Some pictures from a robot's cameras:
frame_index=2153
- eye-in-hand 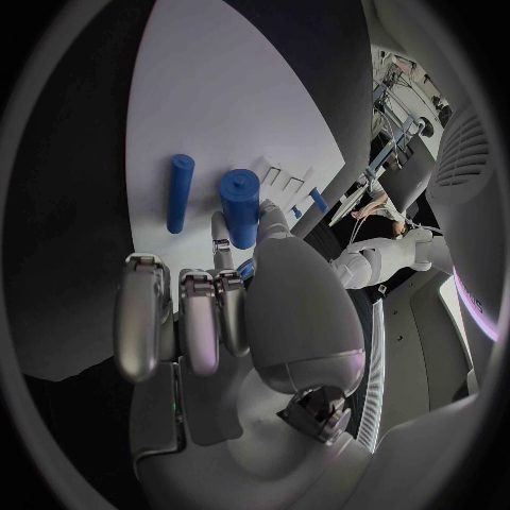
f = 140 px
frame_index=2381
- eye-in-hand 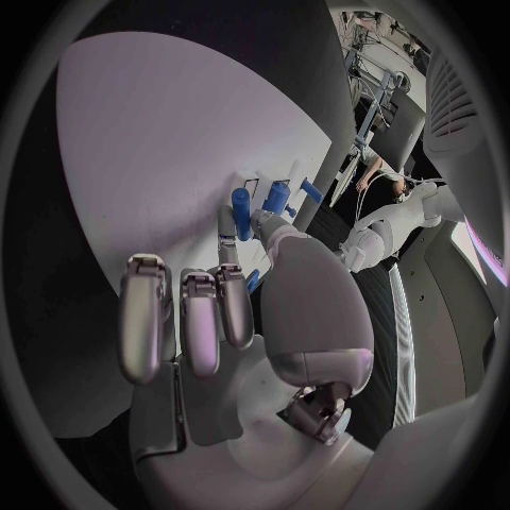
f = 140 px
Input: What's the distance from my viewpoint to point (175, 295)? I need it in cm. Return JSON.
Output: {"answer_cm": 14.3}
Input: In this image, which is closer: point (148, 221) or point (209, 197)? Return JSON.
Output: {"answer": "point (148, 221)"}
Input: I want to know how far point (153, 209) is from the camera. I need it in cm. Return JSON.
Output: {"answer_cm": 7.4}
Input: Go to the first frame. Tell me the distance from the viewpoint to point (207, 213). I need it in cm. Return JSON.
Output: {"answer_cm": 13.6}
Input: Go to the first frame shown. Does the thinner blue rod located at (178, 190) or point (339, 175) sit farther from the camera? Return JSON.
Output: {"answer": "point (339, 175)"}
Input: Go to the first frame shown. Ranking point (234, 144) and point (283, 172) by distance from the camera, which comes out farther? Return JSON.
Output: {"answer": "point (283, 172)"}
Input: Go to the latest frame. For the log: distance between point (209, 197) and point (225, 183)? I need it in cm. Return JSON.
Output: {"answer_cm": 1.7}
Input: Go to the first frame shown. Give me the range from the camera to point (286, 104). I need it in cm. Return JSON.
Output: {"answer_cm": 9.0}
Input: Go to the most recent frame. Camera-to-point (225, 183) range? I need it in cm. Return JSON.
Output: {"answer_cm": 11.2}
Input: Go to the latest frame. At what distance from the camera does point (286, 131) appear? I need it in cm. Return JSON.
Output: {"answer_cm": 12.6}
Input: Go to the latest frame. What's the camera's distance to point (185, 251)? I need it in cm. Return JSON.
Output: {"answer_cm": 12.0}
